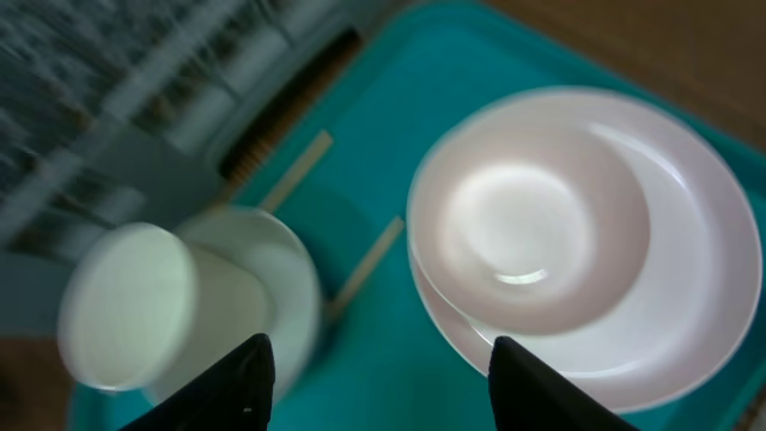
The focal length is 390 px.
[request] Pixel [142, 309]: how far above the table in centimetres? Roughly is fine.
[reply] Its height is 8 centimeters.
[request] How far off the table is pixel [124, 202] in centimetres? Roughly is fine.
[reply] It's 5 centimeters up.
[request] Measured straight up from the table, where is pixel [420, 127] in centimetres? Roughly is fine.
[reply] Its height is 0 centimeters.
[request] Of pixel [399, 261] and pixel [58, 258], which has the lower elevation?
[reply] It's pixel [399, 261].
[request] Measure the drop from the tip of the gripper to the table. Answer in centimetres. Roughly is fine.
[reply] I'd estimate 16 centimeters.
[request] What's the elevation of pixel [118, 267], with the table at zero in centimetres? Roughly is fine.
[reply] Its height is 8 centimeters.
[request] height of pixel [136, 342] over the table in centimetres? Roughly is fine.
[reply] It's 8 centimeters up.
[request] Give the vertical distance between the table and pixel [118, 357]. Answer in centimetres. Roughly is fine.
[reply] Its height is 9 centimeters.
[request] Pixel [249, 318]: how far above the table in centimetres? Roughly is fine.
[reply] It's 5 centimeters up.
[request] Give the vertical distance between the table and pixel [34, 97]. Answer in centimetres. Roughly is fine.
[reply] Its height is 12 centimeters.
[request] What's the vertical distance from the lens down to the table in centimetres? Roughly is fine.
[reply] It's 26 centimeters up.
